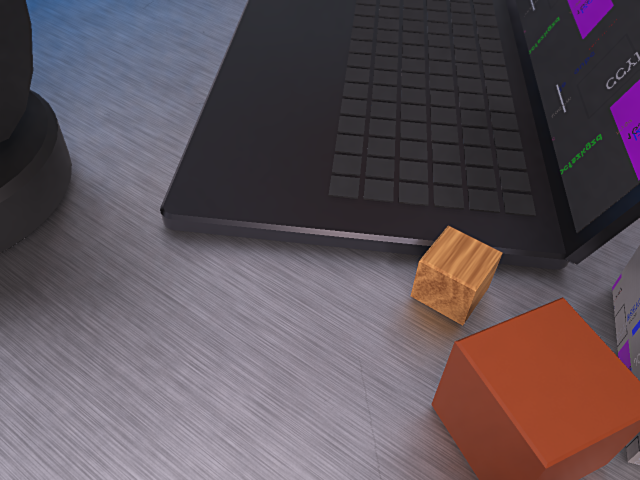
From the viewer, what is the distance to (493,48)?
43.0 centimetres

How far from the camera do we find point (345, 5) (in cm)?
47.0

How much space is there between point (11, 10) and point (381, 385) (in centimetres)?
24.8

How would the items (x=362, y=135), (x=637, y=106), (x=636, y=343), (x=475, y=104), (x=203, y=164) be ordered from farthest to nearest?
(x=475, y=104) > (x=362, y=135) > (x=203, y=164) > (x=637, y=106) > (x=636, y=343)

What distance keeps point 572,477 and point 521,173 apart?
17.3cm

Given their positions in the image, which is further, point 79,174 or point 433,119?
point 433,119

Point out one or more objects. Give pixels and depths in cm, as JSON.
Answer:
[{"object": "block", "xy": [538, 398], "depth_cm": 19.7}]

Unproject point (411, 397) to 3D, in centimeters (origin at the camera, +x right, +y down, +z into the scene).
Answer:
(3.9, 6.8, 25.1)

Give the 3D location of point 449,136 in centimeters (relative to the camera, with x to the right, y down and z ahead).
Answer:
(7.9, -6.3, 35.6)

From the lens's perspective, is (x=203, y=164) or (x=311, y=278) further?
(x=203, y=164)

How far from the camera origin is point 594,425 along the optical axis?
19.1 centimetres

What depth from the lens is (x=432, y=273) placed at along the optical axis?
0.877ft

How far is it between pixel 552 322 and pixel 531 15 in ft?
0.972

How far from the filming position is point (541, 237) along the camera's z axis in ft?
0.991

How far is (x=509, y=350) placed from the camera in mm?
210

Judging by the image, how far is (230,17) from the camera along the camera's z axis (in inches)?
18.67

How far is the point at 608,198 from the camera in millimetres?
281
